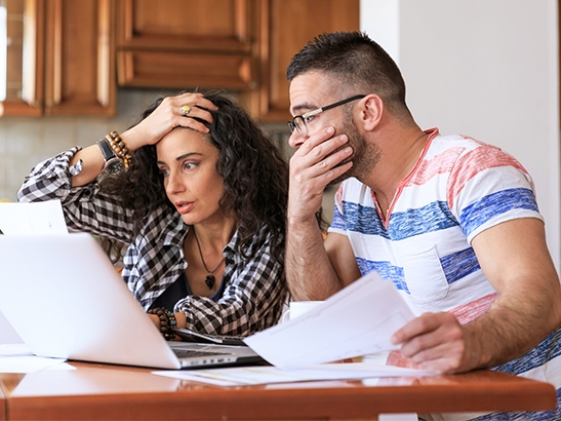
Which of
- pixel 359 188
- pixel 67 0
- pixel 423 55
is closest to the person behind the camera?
pixel 359 188

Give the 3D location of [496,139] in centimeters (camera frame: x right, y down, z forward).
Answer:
(59, -19, 218)

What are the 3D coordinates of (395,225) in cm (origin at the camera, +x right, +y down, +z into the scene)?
(20, 3, 138)

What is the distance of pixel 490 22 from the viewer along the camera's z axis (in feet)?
7.10

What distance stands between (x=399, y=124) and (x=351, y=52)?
159 mm

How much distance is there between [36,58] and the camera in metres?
3.85

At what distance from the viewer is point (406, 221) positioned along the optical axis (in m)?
1.35

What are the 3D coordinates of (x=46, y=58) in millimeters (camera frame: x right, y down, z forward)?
(-1152, -750, 3905)

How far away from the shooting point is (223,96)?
6.07 feet

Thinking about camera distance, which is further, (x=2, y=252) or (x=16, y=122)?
(x=16, y=122)

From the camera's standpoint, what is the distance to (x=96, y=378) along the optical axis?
908 millimetres

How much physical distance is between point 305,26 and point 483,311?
3.10m

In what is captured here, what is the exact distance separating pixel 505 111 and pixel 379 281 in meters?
1.53

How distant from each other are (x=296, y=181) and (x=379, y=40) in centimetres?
92

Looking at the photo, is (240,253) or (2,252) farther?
(240,253)

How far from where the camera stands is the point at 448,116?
84.5 inches

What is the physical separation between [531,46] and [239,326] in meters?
1.21

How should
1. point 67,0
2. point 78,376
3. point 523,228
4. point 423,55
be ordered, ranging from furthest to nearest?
point 67,0, point 423,55, point 523,228, point 78,376

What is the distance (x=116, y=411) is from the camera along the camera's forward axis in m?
0.77

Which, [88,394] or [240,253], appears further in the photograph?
[240,253]

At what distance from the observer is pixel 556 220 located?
2.21 metres

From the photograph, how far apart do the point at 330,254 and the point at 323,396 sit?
0.85 m

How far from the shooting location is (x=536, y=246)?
1093 millimetres
